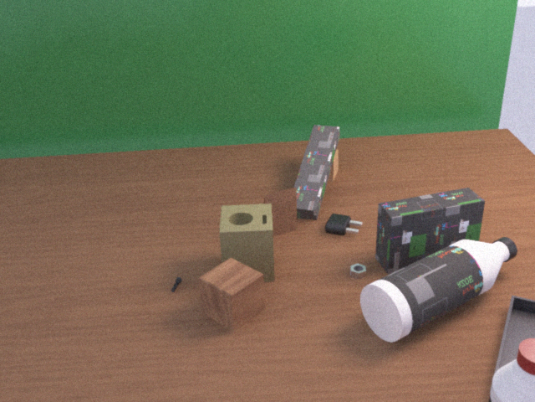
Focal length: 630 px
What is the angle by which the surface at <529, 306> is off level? 90 degrees.
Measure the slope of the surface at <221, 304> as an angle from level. 90 degrees.
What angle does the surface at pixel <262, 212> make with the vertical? 87 degrees.
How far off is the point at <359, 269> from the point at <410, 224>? 0.093 metres.
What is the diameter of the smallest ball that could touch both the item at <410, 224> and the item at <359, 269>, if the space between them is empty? 0.026 metres.
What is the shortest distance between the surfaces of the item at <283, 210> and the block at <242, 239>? 0.039 metres.
